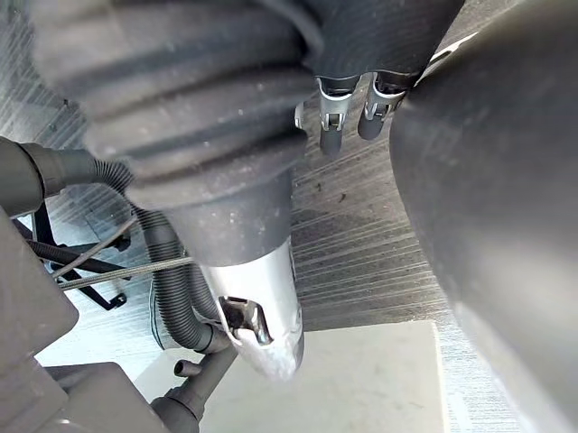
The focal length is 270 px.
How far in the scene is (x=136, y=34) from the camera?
0.033m

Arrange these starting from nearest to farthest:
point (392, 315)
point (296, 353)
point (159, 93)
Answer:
1. point (159, 93)
2. point (296, 353)
3. point (392, 315)

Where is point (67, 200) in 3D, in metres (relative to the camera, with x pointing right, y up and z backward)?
(-0.808, 0.100, -1.023)

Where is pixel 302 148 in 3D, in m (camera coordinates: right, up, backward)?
(0.004, 0.015, -0.053)

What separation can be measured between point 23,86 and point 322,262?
1103 millimetres

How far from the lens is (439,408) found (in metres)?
0.474

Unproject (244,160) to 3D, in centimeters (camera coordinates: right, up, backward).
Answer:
(-0.6, 1.1, -4.5)

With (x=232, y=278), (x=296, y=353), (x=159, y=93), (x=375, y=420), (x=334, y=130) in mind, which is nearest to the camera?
(x=159, y=93)

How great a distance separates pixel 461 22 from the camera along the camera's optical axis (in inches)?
17.69

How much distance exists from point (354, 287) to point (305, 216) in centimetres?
23.6

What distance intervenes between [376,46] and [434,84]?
2.1cm

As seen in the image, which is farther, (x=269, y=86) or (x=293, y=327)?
(x=293, y=327)

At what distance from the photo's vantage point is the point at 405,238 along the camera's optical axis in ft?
2.070

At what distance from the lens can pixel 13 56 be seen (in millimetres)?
824

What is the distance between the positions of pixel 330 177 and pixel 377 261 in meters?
0.240

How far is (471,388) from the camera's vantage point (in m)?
0.724

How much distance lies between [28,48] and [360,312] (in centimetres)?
124.8

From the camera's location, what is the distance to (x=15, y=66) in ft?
2.746

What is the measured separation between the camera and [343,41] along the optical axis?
6.3 centimetres

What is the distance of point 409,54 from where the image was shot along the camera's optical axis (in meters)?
0.065

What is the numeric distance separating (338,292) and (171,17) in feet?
2.535

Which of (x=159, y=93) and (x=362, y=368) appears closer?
(x=159, y=93)

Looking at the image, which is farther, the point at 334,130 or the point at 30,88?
the point at 30,88
